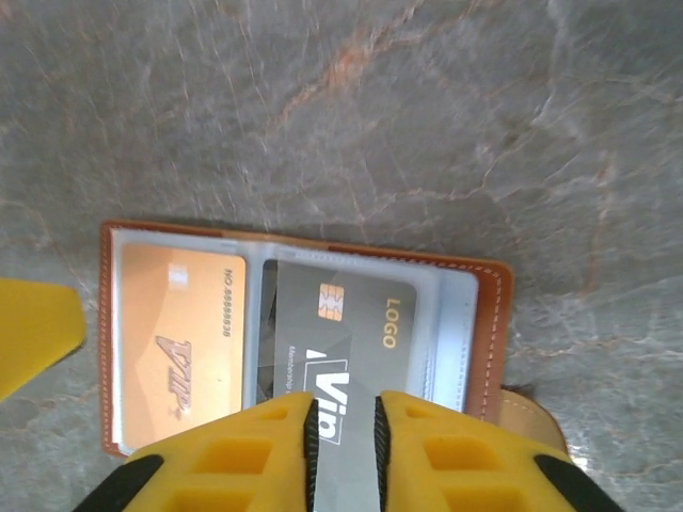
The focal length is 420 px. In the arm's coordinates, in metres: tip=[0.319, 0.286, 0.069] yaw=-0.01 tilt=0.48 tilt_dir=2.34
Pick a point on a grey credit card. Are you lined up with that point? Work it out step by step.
Grey credit card: pixel (342, 321)
Spot straight below the gripper: (390, 350)
Error right in the image: about -0.016 m
Error up in the image: about 0.008 m
Image right, in the arm's axes = (cos(yaw), sin(yaw)) = (cos(-0.01), sin(-0.01)) = (1.000, -0.010)
Image up, in the arm's axes = (-sin(yaw), cos(yaw)) = (0.010, 1.000)
Move = error right * image right + error up * image up = -0.016 * (1.000, -0.010) + 0.008 * (0.010, 1.000) = (-0.016, 0.008) m
New position = tip + move = (0.319, 0.286) + (-0.016, 0.008) = (0.303, 0.294) m
Length of the move = sqrt((-0.016)^2 + 0.008^2) = 0.018 m
Lined up (within 0.02 m)? 0.018 < 0.02, so yes
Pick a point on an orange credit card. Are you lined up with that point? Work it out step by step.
Orange credit card: pixel (176, 357)
Spot straight below the gripper: (390, 350)
Error right in the image: about -0.084 m
Error up in the image: about -0.013 m
Image right, in the arm's axes = (cos(yaw), sin(yaw)) = (cos(-0.01), sin(-0.01)) = (1.000, -0.010)
Image up, in the arm's axes = (-sin(yaw), cos(yaw)) = (0.010, 1.000)
Move = error right * image right + error up * image up = -0.084 * (1.000, -0.010) + (-0.013) * (0.010, 1.000) = (-0.084, -0.012) m
New position = tip + move = (0.319, 0.286) + (-0.084, -0.012) = (0.235, 0.274) m
Length of the move = sqrt((-0.084)^2 + (-0.012)^2) = 0.085 m
Lined up (within 0.02 m)? 0.085 >= 0.02, so no
